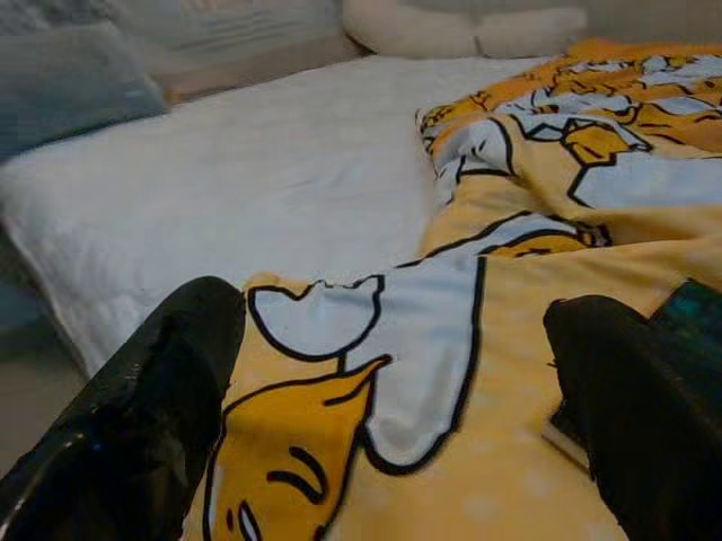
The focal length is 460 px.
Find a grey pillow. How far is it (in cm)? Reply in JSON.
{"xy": [71, 79], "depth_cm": 96.5}
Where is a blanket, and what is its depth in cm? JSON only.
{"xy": [392, 397], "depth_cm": 24.7}
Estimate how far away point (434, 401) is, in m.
0.24
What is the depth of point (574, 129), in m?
0.43
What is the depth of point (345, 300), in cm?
33.5
